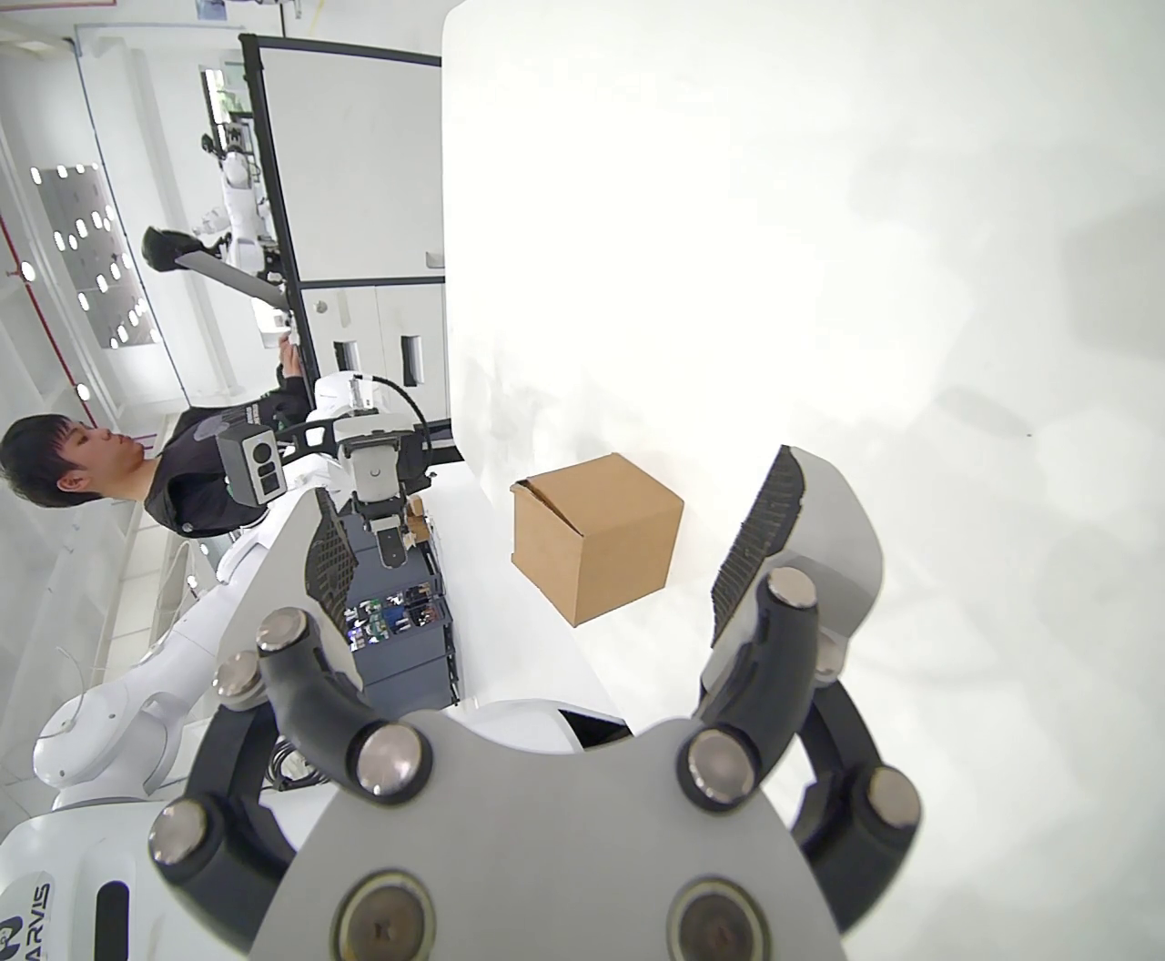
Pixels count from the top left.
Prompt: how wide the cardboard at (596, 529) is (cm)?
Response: approximately 12.8 centimeters

